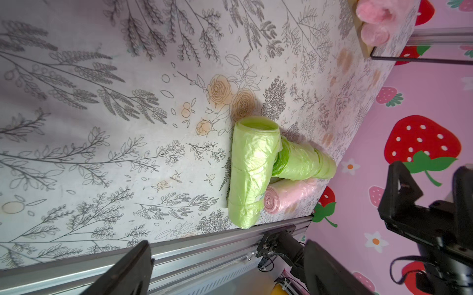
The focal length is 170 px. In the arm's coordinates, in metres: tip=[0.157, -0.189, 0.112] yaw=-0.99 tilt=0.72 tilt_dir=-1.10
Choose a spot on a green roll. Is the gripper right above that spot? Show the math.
Green roll: pixel (257, 134)
Going straight down, the gripper lands at: (162, 166)
Error right in the image ≈ 0.088 m
Error up in the image ≈ 0.019 m
Image right, in the arm's axes = (cos(yaw), sin(yaw)) = (cos(-0.99), sin(-0.99)) = (0.549, -0.836)
Image up, in the arm's axes = (-sin(yaw), cos(yaw)) = (0.836, 0.549)
Move = error right × image right + error up × image up = 0.088 × (0.549, -0.836) + 0.019 × (0.836, 0.549) = (0.064, -0.063) m
Target = tip + move = (0.157, -0.189) + (0.064, -0.063) = (0.221, -0.252) m
Length of the move = √(0.064² + (-0.063)²) = 0.090 m
Lined up (within 0.02 m)? 0.090 ≥ 0.02, so no
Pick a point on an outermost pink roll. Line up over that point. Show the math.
Outermost pink roll: pixel (286, 192)
Going straight down, the gripper lands at: (162, 166)
Error right in the image ≈ 0.188 m
Error up in the image ≈ -0.121 m
Image right, in the arm's axes = (cos(yaw), sin(yaw)) = (cos(-0.99), sin(-0.99)) = (0.549, -0.836)
Image up, in the arm's axes = (-sin(yaw), cos(yaw)) = (0.836, 0.549)
Move = error right × image right + error up × image up = 0.188 × (0.549, -0.836) + (-0.121) × (0.836, 0.549) = (0.002, -0.224) m
Target = tip + move = (0.157, -0.189) + (0.002, -0.224) = (0.159, -0.413) m
Length of the move = √(0.002² + (-0.224)²) = 0.224 m
Already lined up (within 0.02 m)? 0.224 ≥ 0.02, so no
